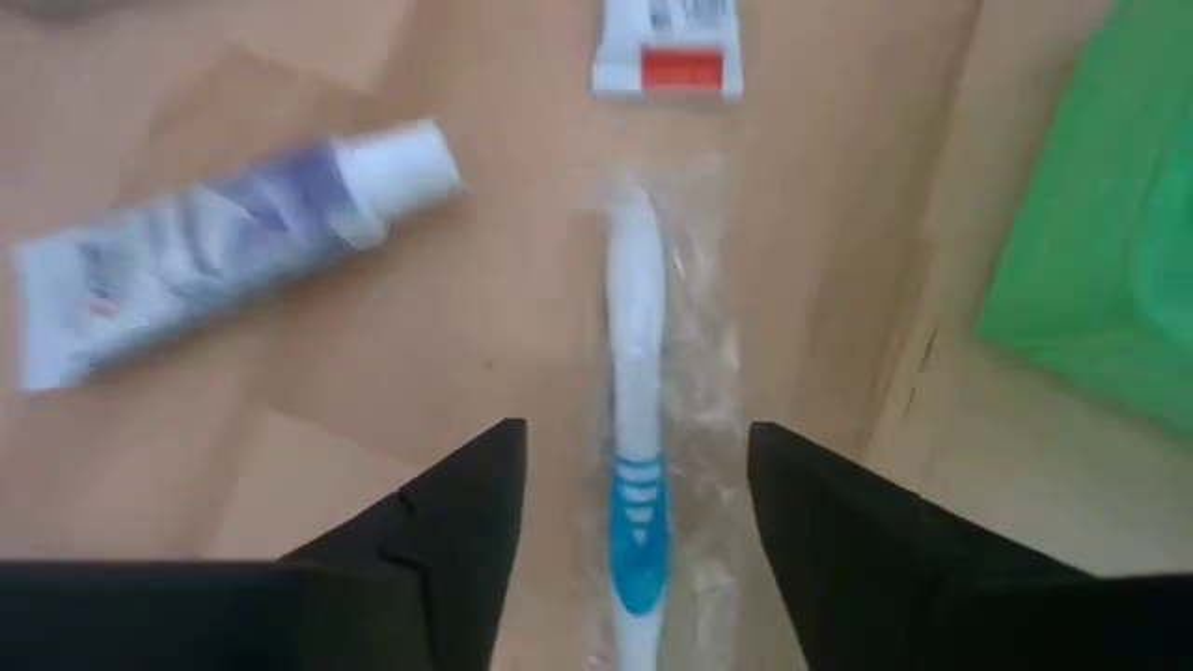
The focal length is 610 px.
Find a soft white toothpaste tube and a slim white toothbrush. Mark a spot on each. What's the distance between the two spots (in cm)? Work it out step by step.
Soft white toothpaste tube: at (226, 232), depth ≈ 12.4 cm
Slim white toothbrush: at (632, 394), depth ≈ 13.7 cm
Gap in the image plane ≈ 9.1 cm
Depth gap = 13.7 − 12.4 = 1.3 cm
Total distance = √(gap in the image plane² + depth gap²) = √(9.1² + 1.3²) = 9.2 cm
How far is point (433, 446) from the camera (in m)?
0.136
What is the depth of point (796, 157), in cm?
14.9
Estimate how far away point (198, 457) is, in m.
0.134
